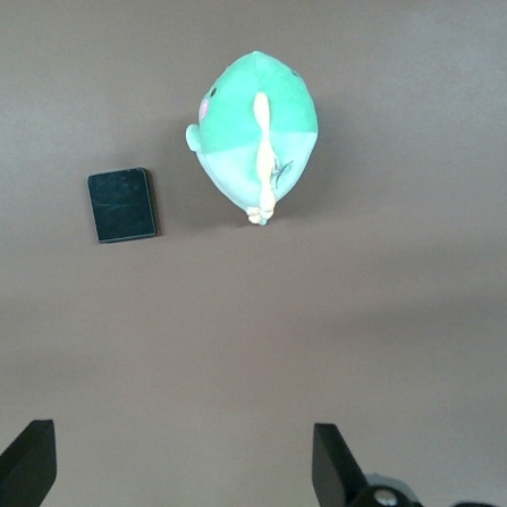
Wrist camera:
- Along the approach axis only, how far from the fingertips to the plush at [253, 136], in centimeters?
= 20.1
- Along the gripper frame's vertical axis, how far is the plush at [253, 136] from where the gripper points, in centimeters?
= up: 14.6
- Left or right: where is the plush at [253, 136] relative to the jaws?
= right
